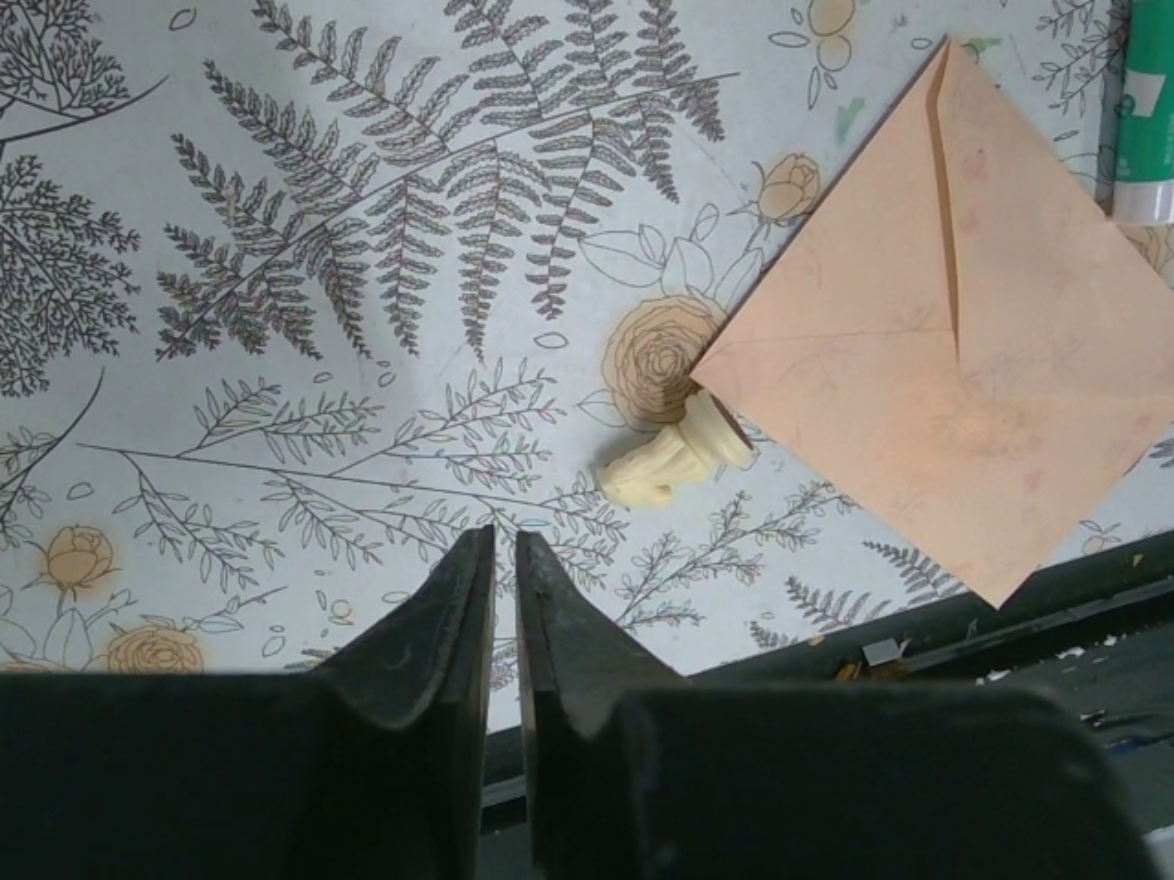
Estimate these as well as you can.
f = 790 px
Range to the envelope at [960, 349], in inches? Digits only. 9.4
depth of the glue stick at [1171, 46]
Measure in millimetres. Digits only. 206
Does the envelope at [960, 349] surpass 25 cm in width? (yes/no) No
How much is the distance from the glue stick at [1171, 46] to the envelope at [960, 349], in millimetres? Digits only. 91
